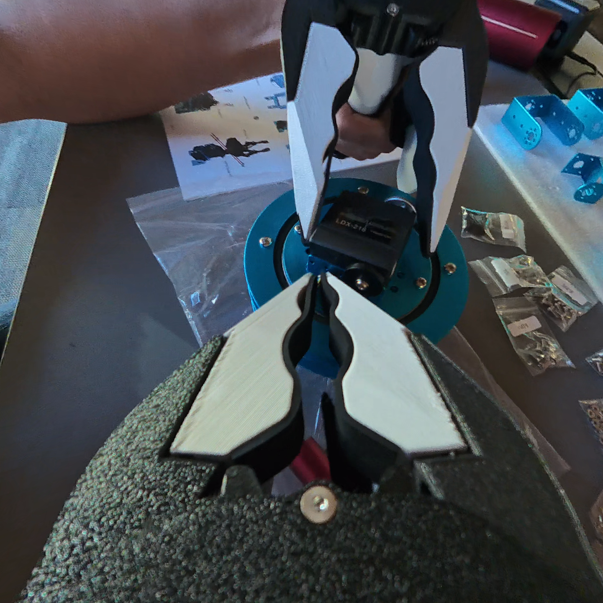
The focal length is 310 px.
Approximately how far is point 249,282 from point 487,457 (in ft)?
0.402

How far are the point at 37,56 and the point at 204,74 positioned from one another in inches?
4.73

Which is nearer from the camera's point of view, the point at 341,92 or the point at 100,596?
the point at 100,596

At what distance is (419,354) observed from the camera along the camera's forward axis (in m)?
0.085

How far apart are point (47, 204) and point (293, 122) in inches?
9.51

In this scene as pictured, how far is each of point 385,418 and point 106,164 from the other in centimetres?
33.7

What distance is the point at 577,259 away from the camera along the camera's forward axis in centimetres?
26.0

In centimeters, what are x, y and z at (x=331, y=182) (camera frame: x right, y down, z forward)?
(2.0, -7.3, 19.1)

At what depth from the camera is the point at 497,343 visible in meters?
0.222

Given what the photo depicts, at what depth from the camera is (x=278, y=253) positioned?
0.546 ft

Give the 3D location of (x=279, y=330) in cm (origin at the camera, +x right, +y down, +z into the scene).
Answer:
(-0.6, 0.9, 9.8)

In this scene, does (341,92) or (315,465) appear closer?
(341,92)

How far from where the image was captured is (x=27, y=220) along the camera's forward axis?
1.214m

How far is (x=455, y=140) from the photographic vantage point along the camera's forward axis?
5.81 inches

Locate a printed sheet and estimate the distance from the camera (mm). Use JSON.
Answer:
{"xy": [233, 134], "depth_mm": 326}

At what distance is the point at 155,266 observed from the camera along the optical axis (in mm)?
248

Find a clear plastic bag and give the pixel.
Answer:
[193, 242]

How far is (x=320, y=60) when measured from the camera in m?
0.147

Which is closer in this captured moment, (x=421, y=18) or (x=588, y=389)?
(x=421, y=18)
